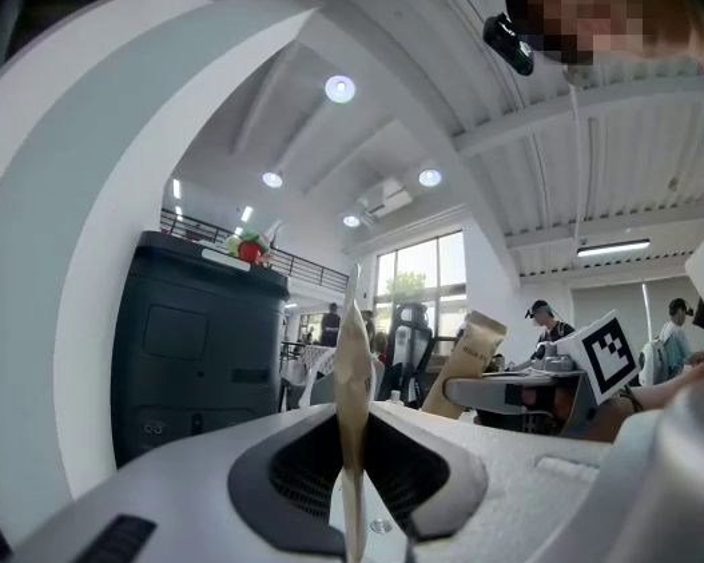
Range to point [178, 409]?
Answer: 35.4 centimeters
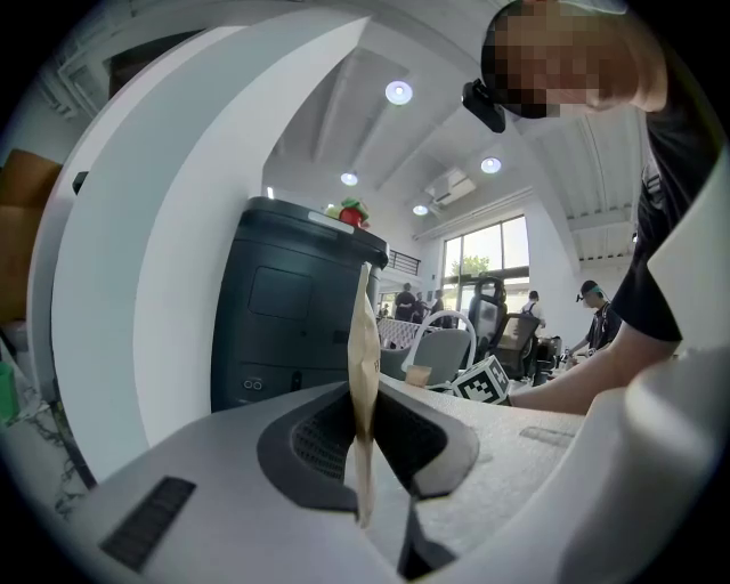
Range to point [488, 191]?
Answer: 393.6 centimeters
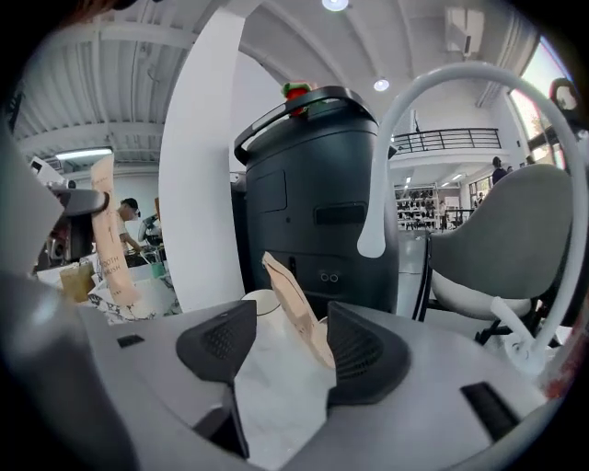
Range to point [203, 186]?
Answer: 39.8 centimeters
